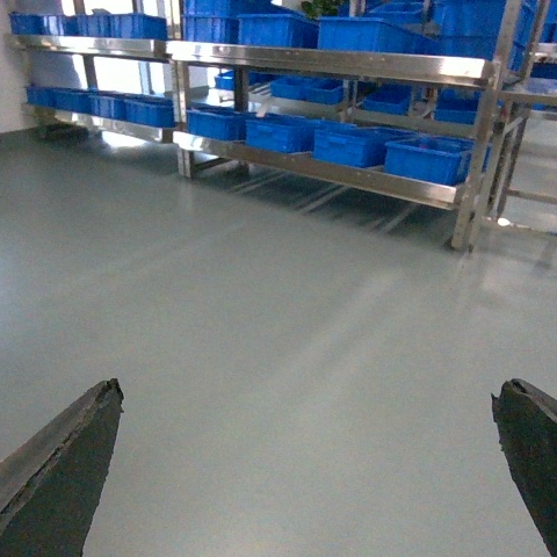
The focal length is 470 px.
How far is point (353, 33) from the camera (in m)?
2.190
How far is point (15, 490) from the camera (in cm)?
6.7
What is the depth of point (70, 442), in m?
0.077
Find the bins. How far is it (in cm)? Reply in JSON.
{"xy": [435, 159], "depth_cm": 218.0}
